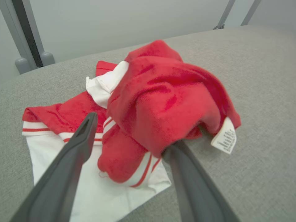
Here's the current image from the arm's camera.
what depth is the surface at <267, 213> at
Use inches. Digits only.
=> 5.9
what depth is the seat near <271, 92> at
Use inches. Digits only.
=> 11.0
what depth is the surface at <49, 25> at
Use inches. Digits only.
=> 16.4
